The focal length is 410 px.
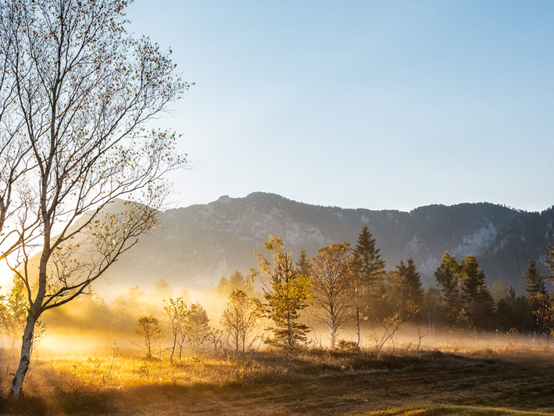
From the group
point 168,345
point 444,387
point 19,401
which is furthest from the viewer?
point 168,345

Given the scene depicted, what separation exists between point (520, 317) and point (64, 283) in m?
66.0

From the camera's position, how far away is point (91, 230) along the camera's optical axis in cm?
1406

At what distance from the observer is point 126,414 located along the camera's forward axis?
12.7 metres

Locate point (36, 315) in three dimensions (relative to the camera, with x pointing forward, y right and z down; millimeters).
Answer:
(12601, -7925, 3556)

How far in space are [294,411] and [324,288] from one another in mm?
22335

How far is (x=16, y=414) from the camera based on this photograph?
1124cm

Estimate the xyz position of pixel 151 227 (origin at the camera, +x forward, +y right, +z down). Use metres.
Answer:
(14.61, -4.62, 0.73)

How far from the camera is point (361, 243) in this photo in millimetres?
67029

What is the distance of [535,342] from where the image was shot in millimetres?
46376

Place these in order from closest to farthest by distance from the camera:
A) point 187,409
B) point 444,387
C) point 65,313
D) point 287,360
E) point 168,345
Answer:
1. point 187,409
2. point 444,387
3. point 287,360
4. point 168,345
5. point 65,313

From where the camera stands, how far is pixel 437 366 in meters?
28.2

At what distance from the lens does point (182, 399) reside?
50.0 feet

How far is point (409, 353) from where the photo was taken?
31.5 metres

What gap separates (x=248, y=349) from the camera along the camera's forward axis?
1249 inches

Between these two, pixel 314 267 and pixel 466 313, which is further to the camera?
pixel 466 313

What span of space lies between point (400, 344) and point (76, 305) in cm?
5520

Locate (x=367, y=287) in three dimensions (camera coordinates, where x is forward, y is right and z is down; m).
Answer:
(65.01, 13.63, 12.41)

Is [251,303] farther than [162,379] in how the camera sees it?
Yes

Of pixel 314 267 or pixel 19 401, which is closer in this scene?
pixel 19 401

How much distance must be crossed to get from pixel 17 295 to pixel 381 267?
52.1 metres

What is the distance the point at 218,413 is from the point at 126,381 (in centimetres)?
452

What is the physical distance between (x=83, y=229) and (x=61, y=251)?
129 centimetres
